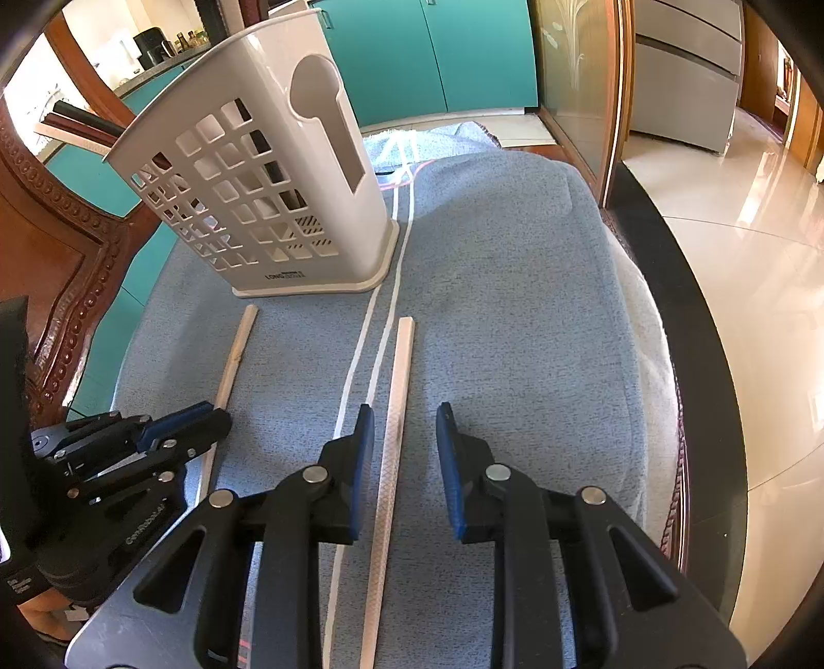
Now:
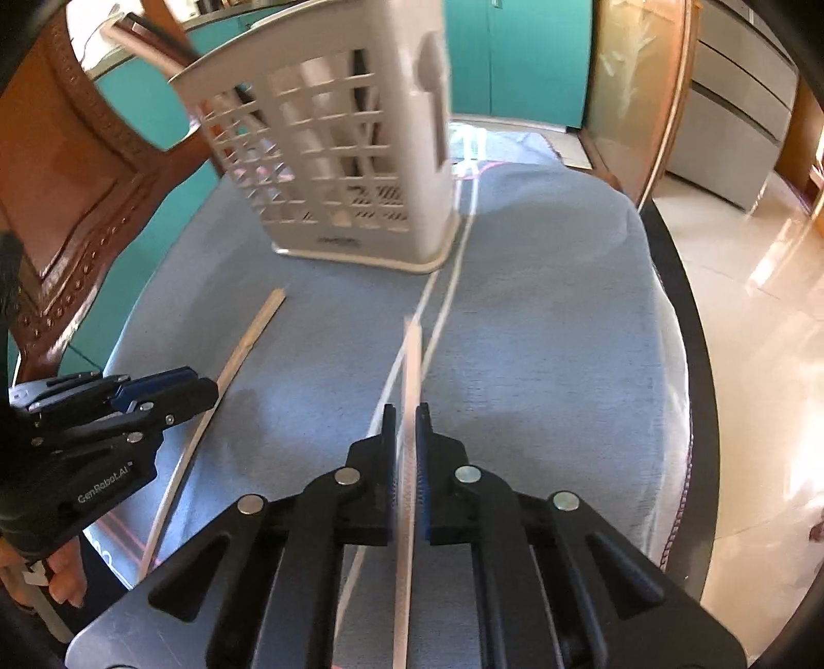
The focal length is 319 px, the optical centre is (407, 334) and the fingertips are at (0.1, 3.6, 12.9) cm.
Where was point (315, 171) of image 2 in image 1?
[242, 216]
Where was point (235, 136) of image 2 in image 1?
[168, 199]
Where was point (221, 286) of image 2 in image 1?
[195, 333]
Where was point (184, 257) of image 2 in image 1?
[159, 313]
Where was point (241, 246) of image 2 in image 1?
[206, 294]
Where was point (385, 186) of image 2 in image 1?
[302, 217]
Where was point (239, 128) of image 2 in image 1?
[170, 191]
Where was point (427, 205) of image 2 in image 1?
[349, 225]
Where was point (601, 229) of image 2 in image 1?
[541, 206]
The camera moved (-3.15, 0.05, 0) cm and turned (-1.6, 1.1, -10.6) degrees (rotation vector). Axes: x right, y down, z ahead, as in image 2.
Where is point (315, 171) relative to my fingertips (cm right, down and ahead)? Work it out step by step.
In image 1: (242, 216)
Lens distortion: too large to triangulate
Depth by eye ≈ 14.3 cm
Right of the camera ≈ -4.7 cm
Down from the camera ≈ -8.4 cm
Offset = (right, down, depth) − fingertips = (-4.7, -8.4, 14.3) − (0.1, 3.6, 12.9) = (-4.8, -12.0, 1.4) cm
Between the fingers? no
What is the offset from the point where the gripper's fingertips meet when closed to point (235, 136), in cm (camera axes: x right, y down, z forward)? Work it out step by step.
In image 1: (168, 199)
Lens distortion: too large to triangulate
Depth by eye ≈ 13.0 cm
Right of the camera ≈ -9.4 cm
Down from the camera ≈ -10.9 cm
Offset = (right, down, depth) − fingertips = (-9.4, -10.9, 13.0) − (0.1, 3.6, 12.9) = (-9.5, -14.5, 0.1) cm
Between the fingers? no
